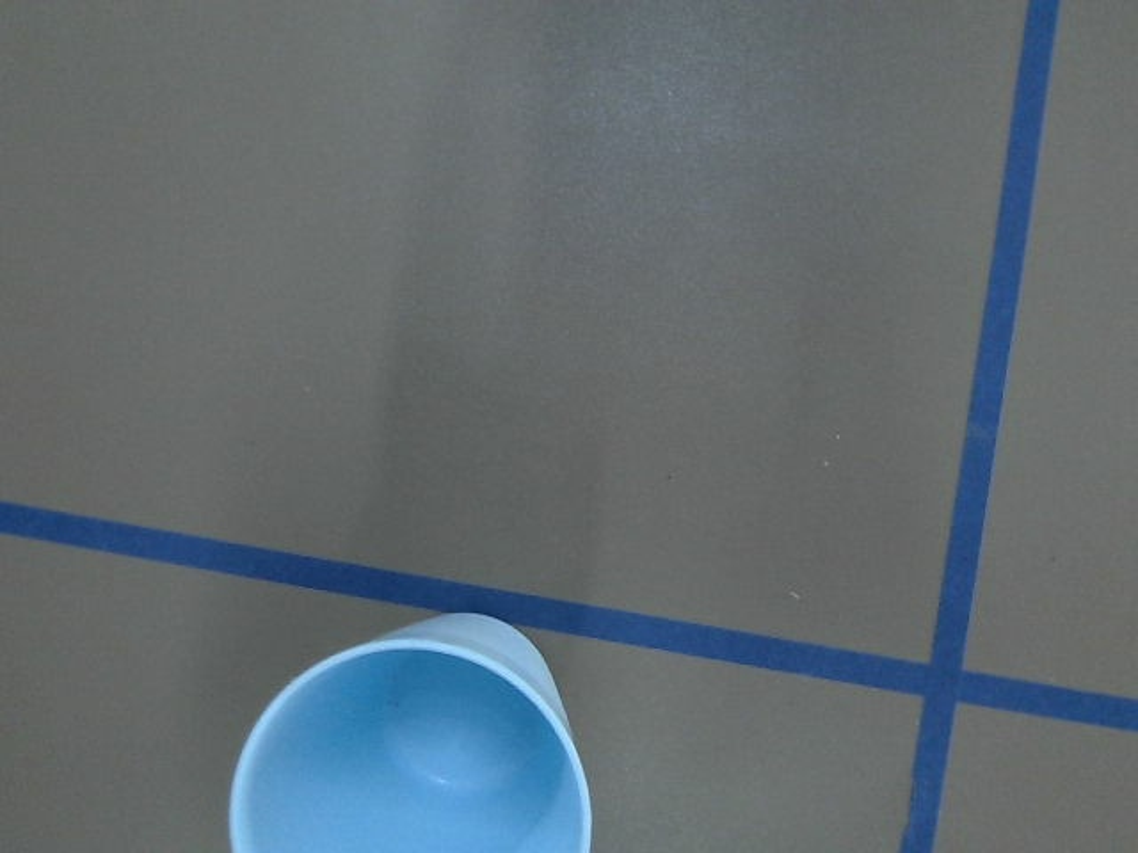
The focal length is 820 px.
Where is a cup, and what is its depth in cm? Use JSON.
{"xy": [420, 741], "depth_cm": 25.1}
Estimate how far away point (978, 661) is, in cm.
25.4
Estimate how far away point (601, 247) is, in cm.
25.8
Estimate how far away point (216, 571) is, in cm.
25.8
